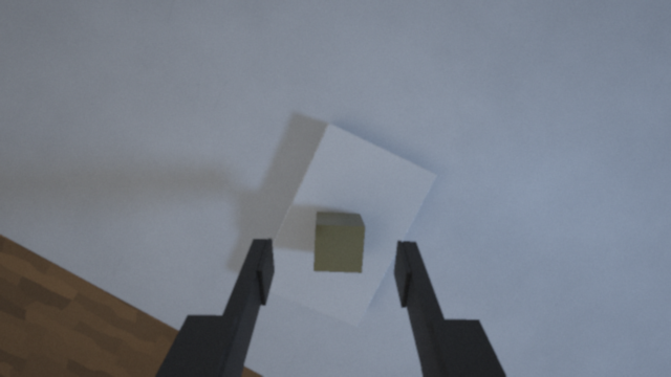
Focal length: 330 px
**Question:** pointing line of jaws within 2.4 cm of the box @ (352,190)
(Y/N)
**Answer:** Y

**Question:** pointing line of jaws within 4.4 cm of the cube @ (339,242)
(Y/N)
**Answer:** Y

**Question:** Do you need to move left to be aligned with the surface at (394,12)? (Y/N)
**Answer:** N

**Question:** In order to align with the surface at (575,316), should the arm translate left or right?
**Answer:** right

**Question:** Along the line the hand is pointing, how far ahead of the fingertips does the cube @ (339,242) lie?
**Answer:** 4.1 cm

**Question:** If the hand keeps moving straight where it points, how far until the fingertips are level with the surface at (575,316)?
**Answer:** 8.5 cm

